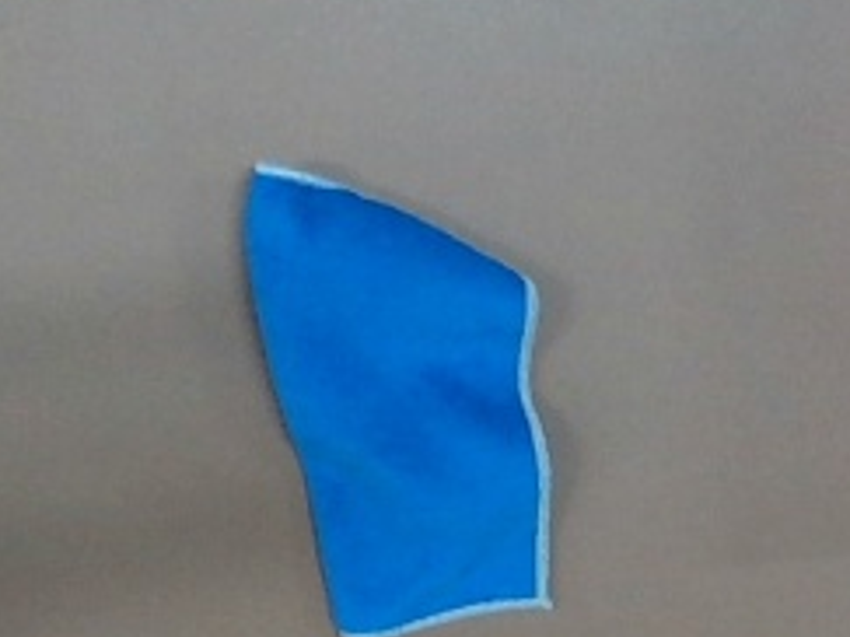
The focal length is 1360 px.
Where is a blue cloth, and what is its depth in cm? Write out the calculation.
Position in the image: (400, 334)
Endpoints: (376, 202), (456, 618)
Size in the image = √((456 - 376)² + (618 - 202)²) = 424 px
Actual size ≈ 21.2 cm
Depth = focal length × actual size / size in the image = 1360 × 21.2 / 424 = 68.0 cm
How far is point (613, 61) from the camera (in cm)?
61.6
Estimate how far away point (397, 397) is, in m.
0.639
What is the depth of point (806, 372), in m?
0.656
